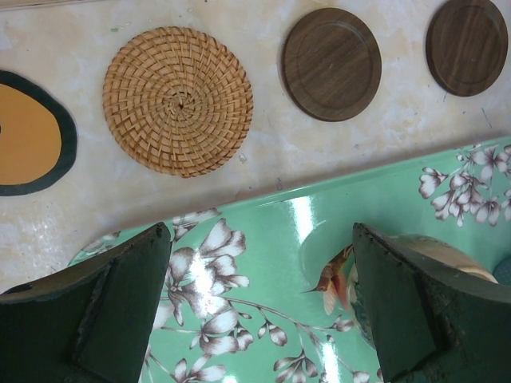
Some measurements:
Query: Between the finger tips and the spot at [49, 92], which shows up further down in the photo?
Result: The finger tips.
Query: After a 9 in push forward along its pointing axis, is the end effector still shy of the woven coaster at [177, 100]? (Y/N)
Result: N.
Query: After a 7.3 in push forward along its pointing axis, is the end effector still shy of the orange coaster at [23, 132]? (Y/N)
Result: N.
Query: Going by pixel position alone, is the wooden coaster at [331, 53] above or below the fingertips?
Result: Above.
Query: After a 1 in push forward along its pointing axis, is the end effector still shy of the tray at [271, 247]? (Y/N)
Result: Y.
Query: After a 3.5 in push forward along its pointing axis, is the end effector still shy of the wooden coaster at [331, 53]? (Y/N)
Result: Y.
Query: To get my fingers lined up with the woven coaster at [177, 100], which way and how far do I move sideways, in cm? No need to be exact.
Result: left by 6
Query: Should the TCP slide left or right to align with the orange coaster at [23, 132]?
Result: left
